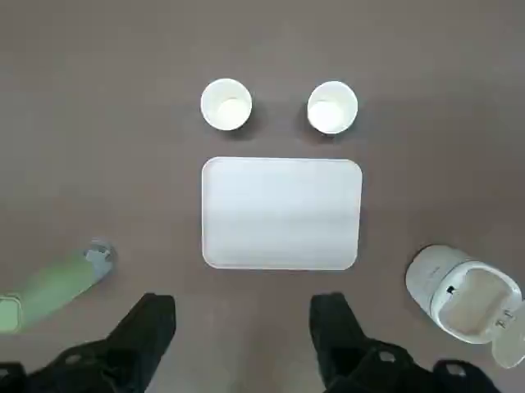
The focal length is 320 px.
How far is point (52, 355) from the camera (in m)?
0.665
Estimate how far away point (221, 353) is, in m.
0.660
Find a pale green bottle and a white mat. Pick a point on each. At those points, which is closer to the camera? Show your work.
Pale green bottle: pixel (50, 286), depth: about 47.3 cm
White mat: pixel (282, 213), depth: about 61.6 cm
Comparison: 47.3 < 61.6
Answer: pale green bottle
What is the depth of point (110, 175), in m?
0.612
